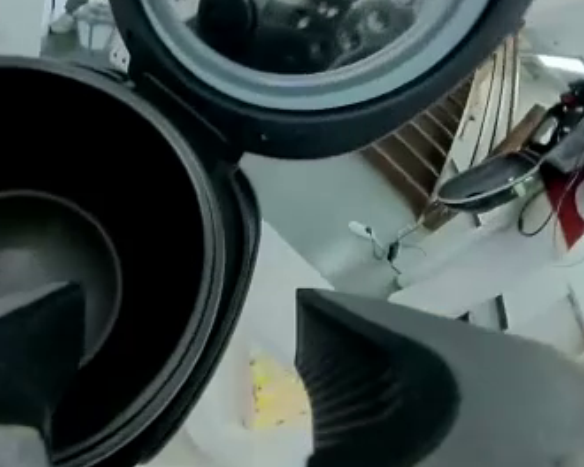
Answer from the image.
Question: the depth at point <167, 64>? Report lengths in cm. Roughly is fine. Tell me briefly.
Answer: In this image, the depth of point <167, 64> is roughly 15 cm.

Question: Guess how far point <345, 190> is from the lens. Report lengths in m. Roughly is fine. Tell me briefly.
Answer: The estimated depth of point <345, 190> from the camera is 1.85 m.

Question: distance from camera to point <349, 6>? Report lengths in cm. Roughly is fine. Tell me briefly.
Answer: In this image, the depth of point <349, 6> is roughly 11 cm.

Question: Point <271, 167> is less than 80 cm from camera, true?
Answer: No

